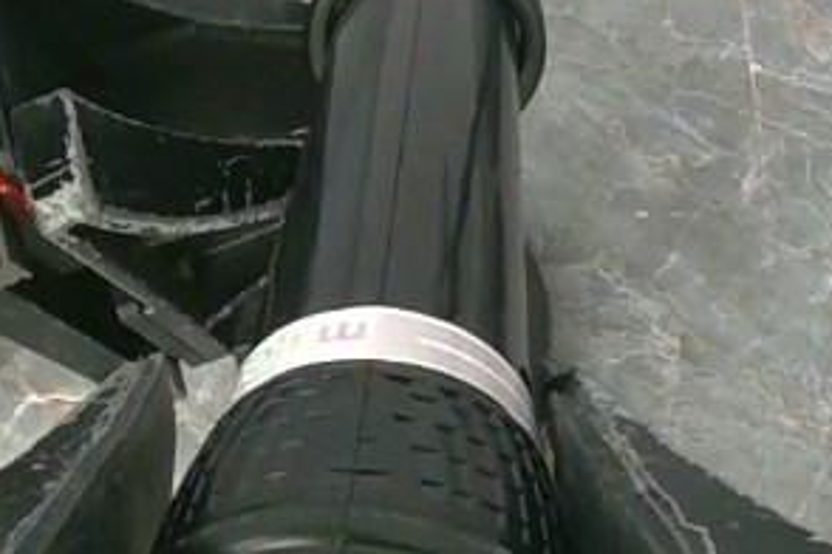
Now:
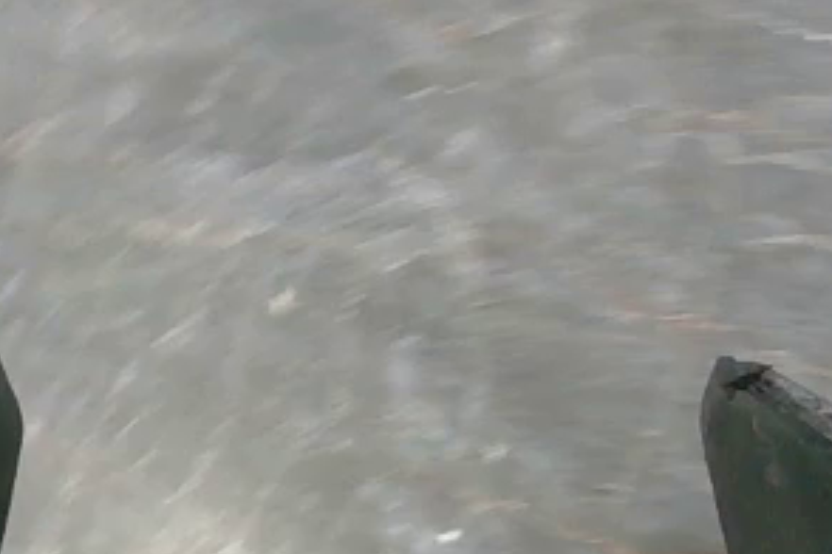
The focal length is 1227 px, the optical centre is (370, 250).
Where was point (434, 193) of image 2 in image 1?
[647, 303]
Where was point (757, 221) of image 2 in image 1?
out of view
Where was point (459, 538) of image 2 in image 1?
out of view
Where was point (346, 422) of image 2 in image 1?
hidden
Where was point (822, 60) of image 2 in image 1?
out of view
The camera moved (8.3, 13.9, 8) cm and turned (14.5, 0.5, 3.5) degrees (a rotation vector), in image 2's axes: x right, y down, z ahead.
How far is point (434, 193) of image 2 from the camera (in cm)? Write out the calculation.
Same point in image 1: (647, 303)
Lens distortion: small
With the camera's turn undone = (647, 303) rotated by (-14.5, -0.5, -3.5) degrees = (660, 606)
Disparity in y = 606 - 193 = 413 px
Pixels from centre = 606 - 250 = 356 px
Depth = (focal length × move down - pixels from centre × move ahead) / disparity = (1227 × 13.9 - 356 × 8) / 413 = (17055.3 - 2848) / 413 = 14207.3 / 413 = 34.4 cm
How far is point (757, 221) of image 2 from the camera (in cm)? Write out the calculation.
Same point in image 1: out of view, so can't triangulate
Depth ≈ 32.6 cm
